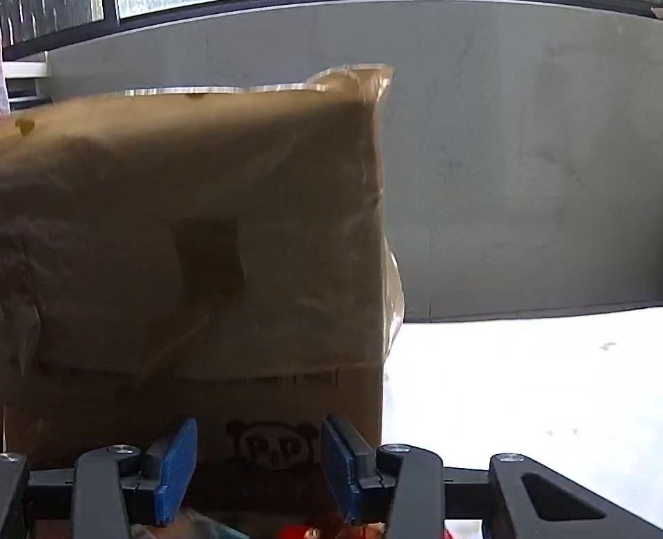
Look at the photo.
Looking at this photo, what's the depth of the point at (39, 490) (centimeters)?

7.6 cm.

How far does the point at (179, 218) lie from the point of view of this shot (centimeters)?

20.9 cm.

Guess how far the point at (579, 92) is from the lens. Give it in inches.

56.3 in.

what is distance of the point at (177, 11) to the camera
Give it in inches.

56.7 in.

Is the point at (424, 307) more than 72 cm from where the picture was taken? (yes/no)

Yes.

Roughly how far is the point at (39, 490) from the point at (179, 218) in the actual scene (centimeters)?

14.7 cm.

